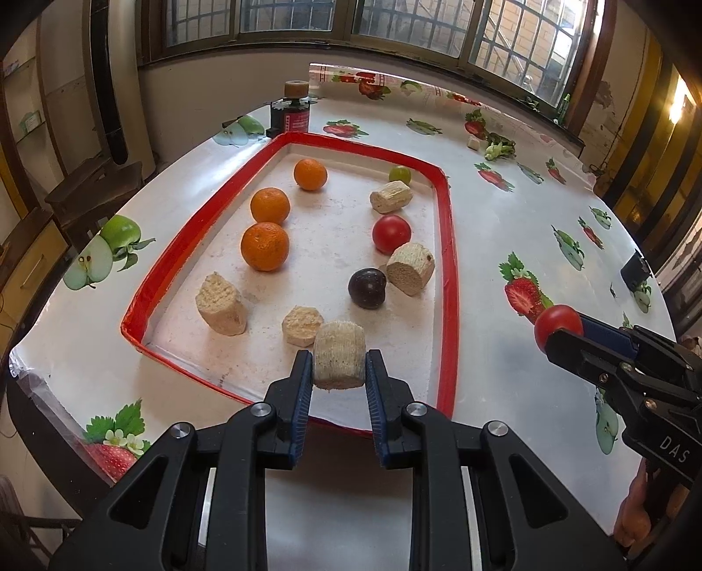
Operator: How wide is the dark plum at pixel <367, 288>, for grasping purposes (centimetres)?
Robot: 2.6 cm
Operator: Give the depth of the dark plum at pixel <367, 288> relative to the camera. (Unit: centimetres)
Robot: 17.9 cm
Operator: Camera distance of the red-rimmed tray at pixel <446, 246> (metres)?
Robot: 0.217 m
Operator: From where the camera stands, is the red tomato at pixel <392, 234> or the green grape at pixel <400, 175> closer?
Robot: The red tomato
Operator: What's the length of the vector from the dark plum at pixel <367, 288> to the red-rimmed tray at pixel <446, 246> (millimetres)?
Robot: 91 mm
